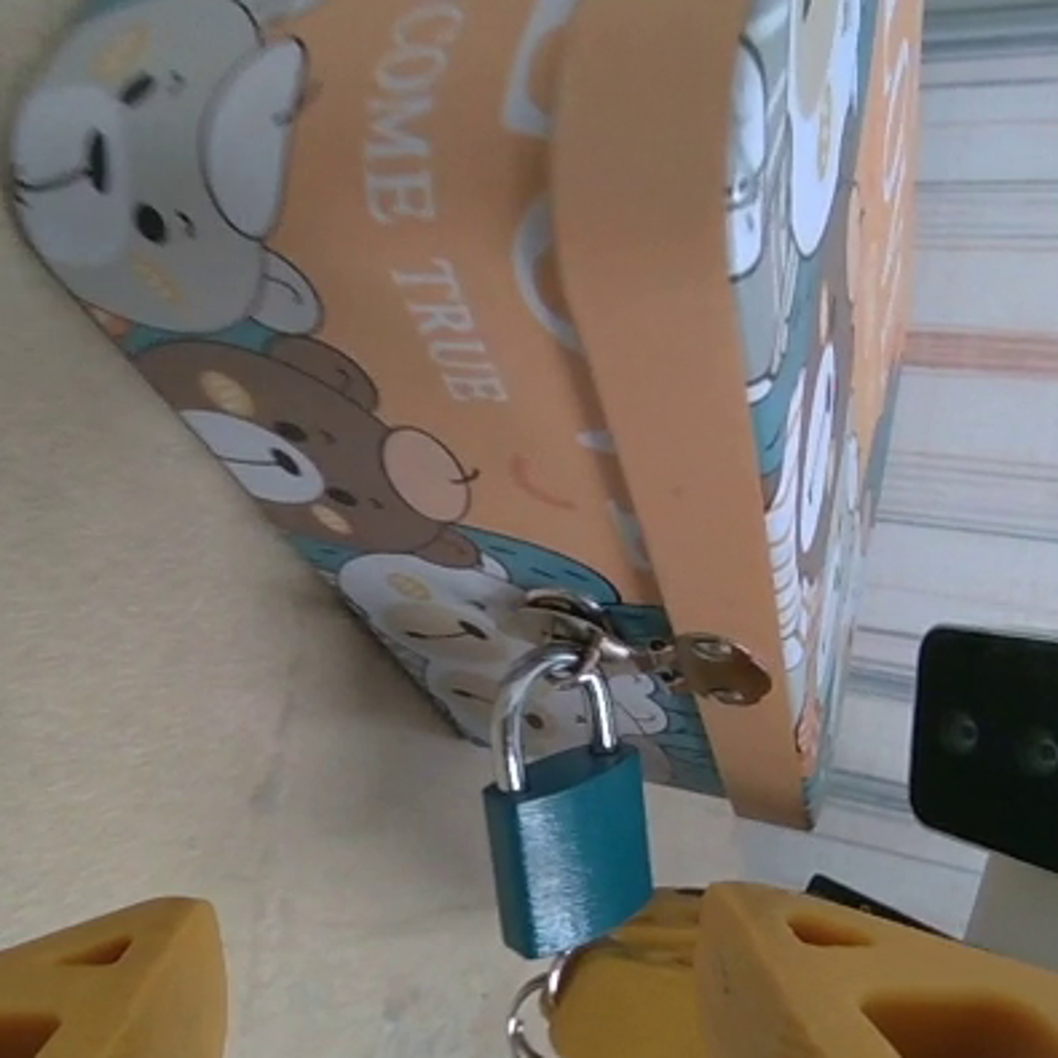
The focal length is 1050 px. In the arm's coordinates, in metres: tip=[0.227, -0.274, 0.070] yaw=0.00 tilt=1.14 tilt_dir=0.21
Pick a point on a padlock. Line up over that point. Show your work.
Padlock: pixel (569, 831)
Going straight down, the gripper lands at: (8, 805)
Gap right in the image ≈ 0.051 m
Gap up in the image ≈ -0.017 m
Image right, in the arm's axes = (cos(yaw), sin(yaw)) = (cos(0.00), sin(0.00)) = (1.000, 0.000)
Image up, in the arm's axes = (-sin(yaw), cos(yaw)) = (0.000, 1.000)
Move = gap right * image right + gap up * image up = 0.051 * (1.000, 0.000) + (-0.017) * (0.000, 1.000) = (0.051, -0.017) m
Goal = tip + move = (0.227, -0.274) + (0.051, -0.017) = (0.278, -0.291) m
Distance to move = sqrt(0.051^2 + (-0.017)^2) = 0.054 m
Already lined up (within 0.02 m)? 0.054 >= 0.02, so no
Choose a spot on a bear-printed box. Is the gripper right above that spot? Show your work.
Bear-printed box: pixel (496, 229)
Going straight down, the gripper lands at: (8, 805)
Gap right in the image ≈ 0.009 m
Gap up in the image ≈ 0.061 m
Image right, in the arm's axes = (cos(yaw), sin(yaw)) = (cos(0.00), sin(0.00)) = (1.000, 0.000)
Image up, in the arm's axes = (-sin(yaw), cos(yaw)) = (0.000, 1.000)
Move = gap right * image right + gap up * image up = 0.009 * (1.000, 0.000) + 0.061 * (0.000, 1.000) = (0.009, 0.061) m
Goal = tip + move = (0.227, -0.274) + (0.009, 0.061) = (0.236, -0.213) m
Distance to move = sqrt(0.009^2 + 0.061^2) = 0.062 m
Lined up (within 0.02 m)? 0.062 >= 0.02, so no
